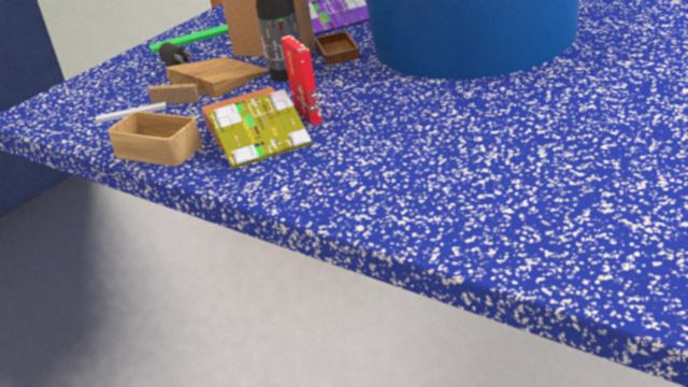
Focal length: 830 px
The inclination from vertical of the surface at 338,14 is 65°.
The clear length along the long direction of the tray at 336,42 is 6.2 centimeters.
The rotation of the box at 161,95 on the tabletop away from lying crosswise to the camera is 12°.
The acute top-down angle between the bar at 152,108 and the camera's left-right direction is 10°.
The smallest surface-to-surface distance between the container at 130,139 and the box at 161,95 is 7.6 centimeters.
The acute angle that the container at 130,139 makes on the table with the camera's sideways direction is 27°.
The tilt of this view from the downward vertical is 59°.
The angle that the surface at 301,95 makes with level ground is 89°.
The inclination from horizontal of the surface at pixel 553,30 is 87°.
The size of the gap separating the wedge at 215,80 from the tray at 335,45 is 6.2 centimeters.
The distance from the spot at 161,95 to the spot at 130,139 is 13.2 centimeters.
